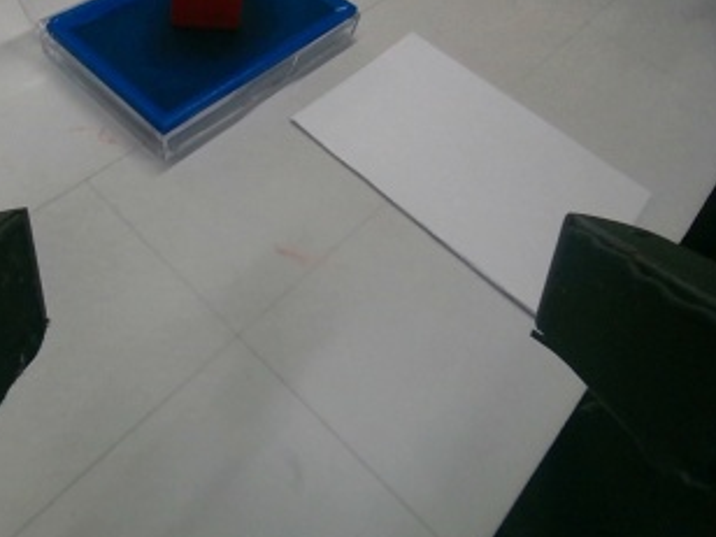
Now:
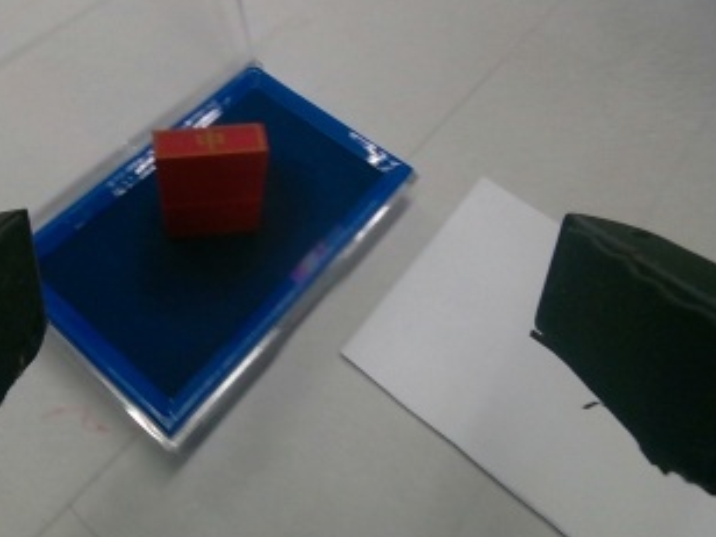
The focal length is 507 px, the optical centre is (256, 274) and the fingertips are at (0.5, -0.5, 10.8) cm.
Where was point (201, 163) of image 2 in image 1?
out of view
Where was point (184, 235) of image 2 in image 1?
[184, 25]
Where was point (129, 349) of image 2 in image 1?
[137, 81]
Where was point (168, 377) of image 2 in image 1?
[164, 100]
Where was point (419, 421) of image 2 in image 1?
[342, 163]
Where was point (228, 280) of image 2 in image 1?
[214, 53]
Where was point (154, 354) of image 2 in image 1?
[155, 86]
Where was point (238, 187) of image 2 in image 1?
out of view
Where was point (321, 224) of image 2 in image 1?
[287, 32]
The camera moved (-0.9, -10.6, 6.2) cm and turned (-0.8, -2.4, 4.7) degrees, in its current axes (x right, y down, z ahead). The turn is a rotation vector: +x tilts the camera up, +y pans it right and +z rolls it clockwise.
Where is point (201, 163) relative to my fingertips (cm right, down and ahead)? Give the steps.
Same point in image 1: out of view, so can't triangulate
Depth by eye ≈ 15.0 cm
Right of the camera = (x - centre x) × depth / focal length = (201 - 256) × 15.0 / 507 = -1.6 cm
Down from the camera = (y - centre y) × depth / focal length = (163 - 274) × 15.0 / 507 = -3.3 cm
From the fingertips = (right, down, depth) - fingertips = (-1.6, -3.3, 15.0) - (0.5, -0.5, 10.8) = (-2.1, -2.8, 4.2) cm
Between the fingers? no
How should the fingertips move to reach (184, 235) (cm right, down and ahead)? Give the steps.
Same point in image 1: (184, 25)
Lens distortion: small
Without the rotation = (184, 25) rotated by (0.8, 2.4, -4.7) degrees = (185, 24)
Shift in y = 24 - 235 = -211 px
Pixels from centre = 24 - 274 = -250 px
Depth = (focal length × move down - pixels from centre × move ahead) / shift = (507 × (-10.6) - (-250) × 6.2) / (-211) = (-5374.2 - (-1550)) / (-211) = -3824.2 / (-211) = 18.1 cm
Right of the camera = (x - centre x) × depth / focal length = (184 - 256) × 18.1 / 507 = -2.6 cm
Down from the camera = (y - centre y) × depth / focal length = (235 - 274) × 18.1 / 507 = -1.4 cm
From the fingertips = (right, down, depth) - fingertips = (-2.6, -1.4, 18.1) - (0.5, -0.5, 10.8) = (-3.1, -0.9, 7.3) cm
Between the fingers? no
